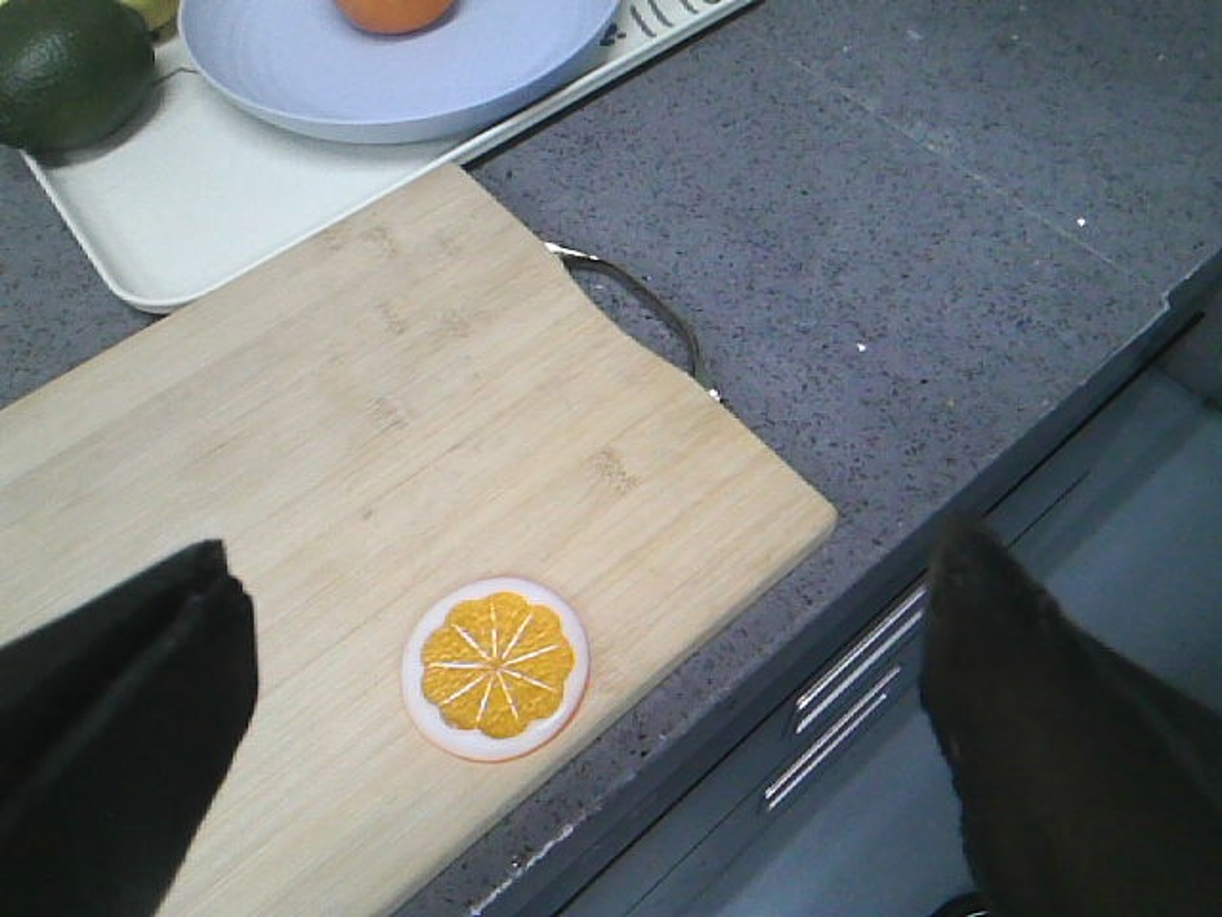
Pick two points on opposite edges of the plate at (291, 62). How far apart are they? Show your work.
True size ~ 18.1 cm
Opposite edges: (199, 71), (581, 71)
Apparent size = 581 - 199 = 382 px
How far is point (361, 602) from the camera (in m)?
0.309
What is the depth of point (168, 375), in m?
0.365
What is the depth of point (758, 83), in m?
0.465
